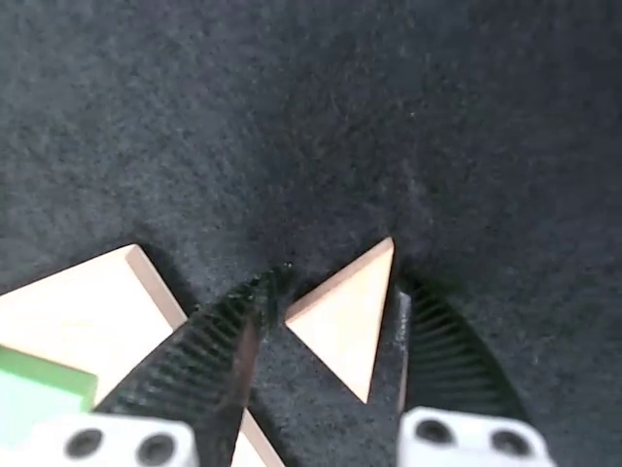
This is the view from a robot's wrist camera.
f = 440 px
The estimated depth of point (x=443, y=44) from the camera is 8.9cm.
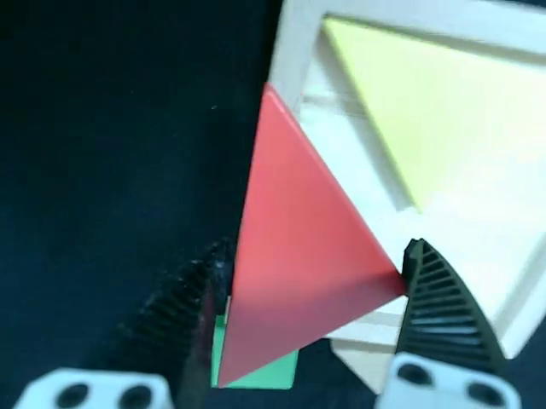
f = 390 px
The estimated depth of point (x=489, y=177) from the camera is 13.6cm.
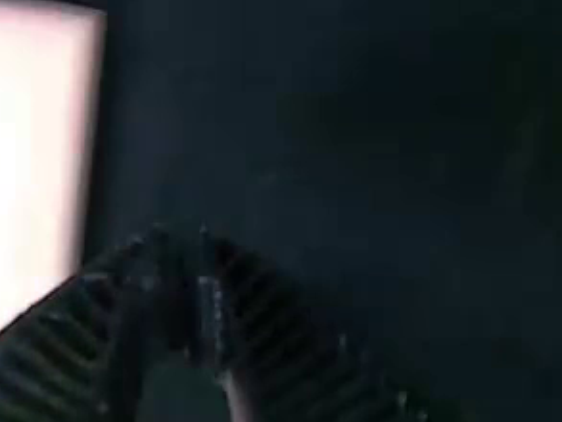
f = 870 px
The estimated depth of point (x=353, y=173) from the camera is 15.3cm.
